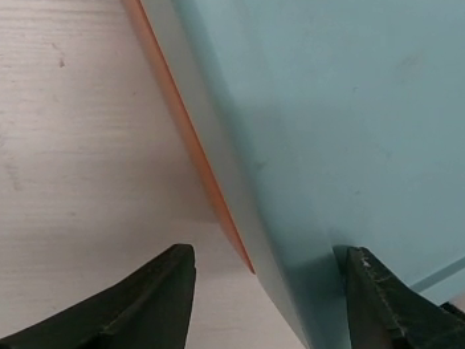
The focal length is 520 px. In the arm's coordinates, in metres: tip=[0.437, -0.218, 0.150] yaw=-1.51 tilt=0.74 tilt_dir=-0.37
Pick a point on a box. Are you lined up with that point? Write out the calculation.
Box: pixel (428, 51)
Where the gripper would land, going straight down: (266, 258)
Error right in the image ≈ 0.042 m
Error up in the image ≈ 0.057 m
Image right, in the arm's axes = (cos(yaw), sin(yaw)) = (cos(-1.51), sin(-1.51)) = (0.061, -0.998)
Image up, in the arm's axes = (-sin(yaw), cos(yaw)) = (0.998, 0.061)
Move = error right · image right + error up · image up = 0.042 · (0.061, -0.998) + 0.057 · (0.998, 0.061) = (0.059, -0.038) m
Goal = tip + move = (0.437, -0.218) + (0.059, -0.038) = (0.496, -0.256) m
Length of the move = √(0.059² + (-0.038)²) = 0.070 m
Lined up (within 0.02 m)? 0.070 ≥ 0.02, so no
